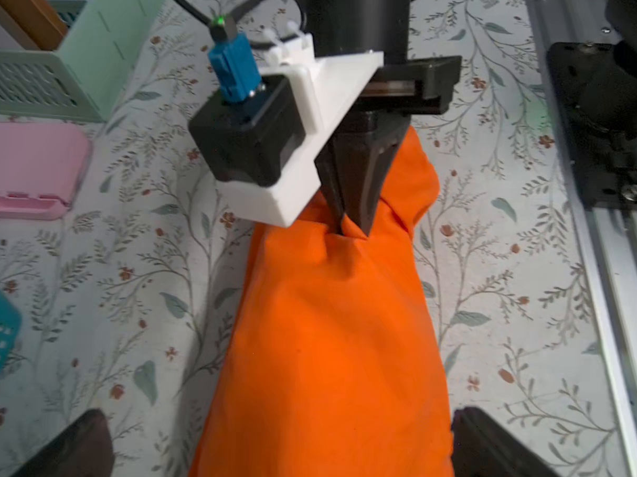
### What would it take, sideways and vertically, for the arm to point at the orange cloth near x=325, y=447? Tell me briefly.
0.023 meters right and 0.081 meters down.

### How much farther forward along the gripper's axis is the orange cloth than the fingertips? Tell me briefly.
0.045 meters forward.

